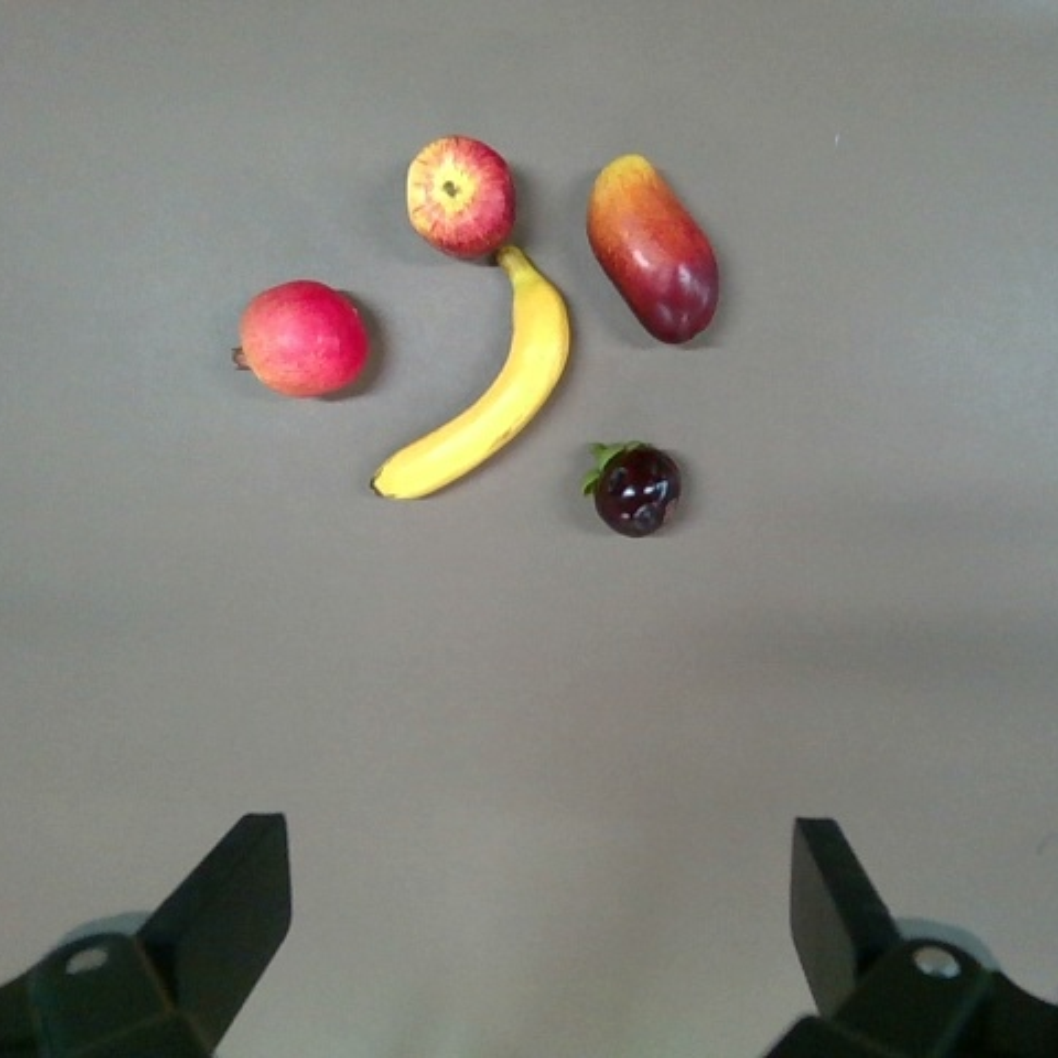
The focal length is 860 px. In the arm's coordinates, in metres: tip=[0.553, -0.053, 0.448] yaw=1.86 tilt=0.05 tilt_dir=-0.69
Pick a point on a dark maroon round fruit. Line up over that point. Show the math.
Dark maroon round fruit: pixel (633, 490)
Where the gripper would land: (607, 550)
Gap right in the picture: about 0.019 m
Gap up in the picture: about 0.046 m
Picture right, in the arm's axes = (cos(yaw), sin(yaw)) = (cos(1.86), sin(1.86)) = (-0.285, 0.958)
Picture up, in the arm's axes = (-sin(yaw), cos(yaw)) = (-0.958, -0.285)
Move = gap right * picture right + gap up * picture up = 0.019 * (-0.285, 0.958) + 0.046 * (-0.958, -0.285) = (-0.049, 0.005) m
Goal = tip + move = (0.553, -0.053) + (-0.049, 0.005) = (0.504, -0.048) m
Distance to move = sqrt((-0.049)^2 + 0.005^2) = 0.049 m
Lined up already (within 0.02 m)? 0.049 >= 0.02, so no
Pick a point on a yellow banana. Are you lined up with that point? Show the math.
Yellow banana: pixel (450, 450)
Where the gripper would land: (607, 550)
Gap right in the picture: about -0.102 m
Gap up in the picture: about 0.074 m
Picture right, in the arm's axes = (cos(yaw), sin(yaw)) = (cos(1.86), sin(1.86)) = (-0.285, 0.958)
Picture up, in the arm's axes = (-sin(yaw), cos(yaw)) = (-0.958, -0.285)
Move = gap right * picture right + gap up * picture up = -0.102 * (-0.285, 0.958) + 0.074 * (-0.958, -0.285) = (-0.042, -0.119) m
Goal = tip + move = (0.553, -0.053) + (-0.042, -0.119) = (0.511, -0.172) m
Distance to move = sqrt((-0.042)^2 + (-0.119)^2) = 0.126 m
Lined up (within 0.02 m)? 0.126 >= 0.02, so no
